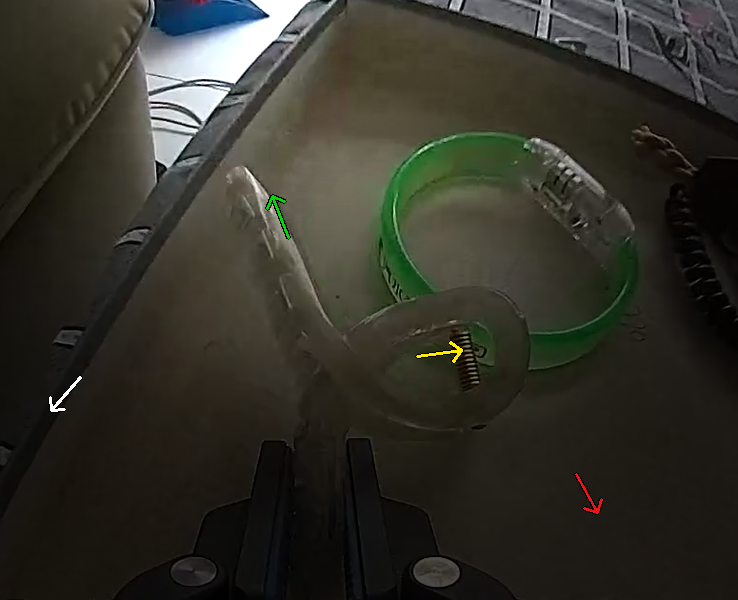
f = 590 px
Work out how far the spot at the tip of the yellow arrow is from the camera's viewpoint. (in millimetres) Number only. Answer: 124
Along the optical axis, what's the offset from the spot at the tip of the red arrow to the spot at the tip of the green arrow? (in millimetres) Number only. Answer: 34
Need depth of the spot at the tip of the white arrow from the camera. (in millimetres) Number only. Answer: 105
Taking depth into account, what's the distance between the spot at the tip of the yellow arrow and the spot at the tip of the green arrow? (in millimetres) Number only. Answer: 76
